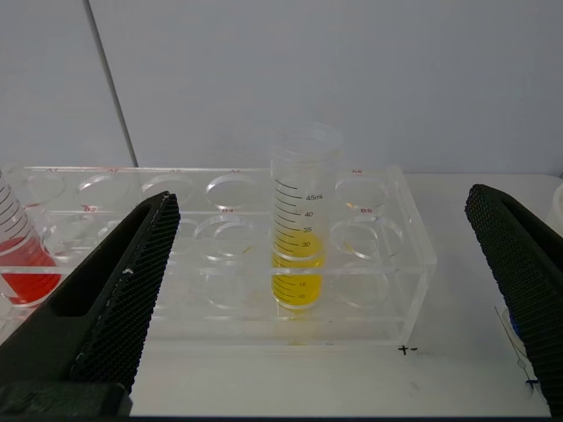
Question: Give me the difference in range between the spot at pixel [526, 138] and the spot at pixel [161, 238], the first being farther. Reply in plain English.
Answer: by 21.6 centimetres

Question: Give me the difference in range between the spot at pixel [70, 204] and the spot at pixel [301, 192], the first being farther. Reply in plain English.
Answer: by 7.7 centimetres

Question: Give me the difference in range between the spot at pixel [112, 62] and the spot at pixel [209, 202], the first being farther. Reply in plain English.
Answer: by 5.7 centimetres

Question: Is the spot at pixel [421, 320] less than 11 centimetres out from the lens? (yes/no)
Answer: No.

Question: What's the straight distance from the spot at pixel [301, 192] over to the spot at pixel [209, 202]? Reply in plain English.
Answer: That's roughly 9.4 centimetres.

